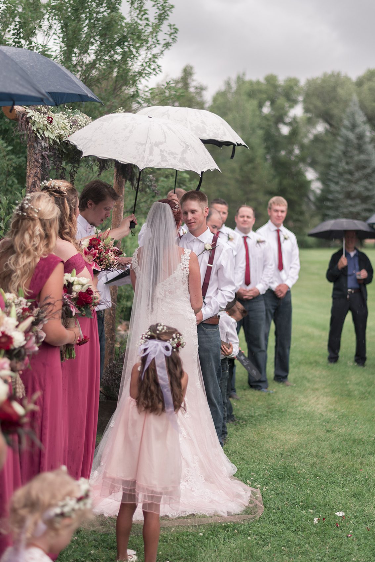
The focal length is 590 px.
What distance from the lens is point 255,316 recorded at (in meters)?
8.83

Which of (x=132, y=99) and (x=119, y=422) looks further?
(x=132, y=99)

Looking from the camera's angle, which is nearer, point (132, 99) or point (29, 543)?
point (29, 543)

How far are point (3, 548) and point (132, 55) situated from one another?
297 inches

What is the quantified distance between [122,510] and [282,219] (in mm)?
6495

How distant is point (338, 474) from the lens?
5701 mm

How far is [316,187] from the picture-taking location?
201 ft

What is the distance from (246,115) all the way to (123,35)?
129ft

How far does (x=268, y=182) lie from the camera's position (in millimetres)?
46189

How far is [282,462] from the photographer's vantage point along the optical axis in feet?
19.6

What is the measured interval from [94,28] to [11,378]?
282 inches

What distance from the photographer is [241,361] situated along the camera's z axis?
7086mm

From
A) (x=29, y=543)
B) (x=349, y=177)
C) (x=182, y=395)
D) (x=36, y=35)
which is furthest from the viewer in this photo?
(x=349, y=177)

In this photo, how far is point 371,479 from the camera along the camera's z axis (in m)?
5.58

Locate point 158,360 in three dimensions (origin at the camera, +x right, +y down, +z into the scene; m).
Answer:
(-0.19, 0.50, 3.79)

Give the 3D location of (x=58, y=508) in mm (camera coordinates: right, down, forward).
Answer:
(-524, 921, 2424)

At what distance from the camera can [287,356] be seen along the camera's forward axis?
9224mm

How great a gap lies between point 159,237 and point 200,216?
75 cm

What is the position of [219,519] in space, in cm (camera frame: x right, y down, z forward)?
(25, 188, 473)

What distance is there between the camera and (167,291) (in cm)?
503

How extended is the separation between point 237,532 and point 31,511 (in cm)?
254

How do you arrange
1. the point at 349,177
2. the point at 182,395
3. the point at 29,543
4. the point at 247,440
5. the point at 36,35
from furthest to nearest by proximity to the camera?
the point at 349,177 > the point at 36,35 > the point at 247,440 > the point at 182,395 > the point at 29,543
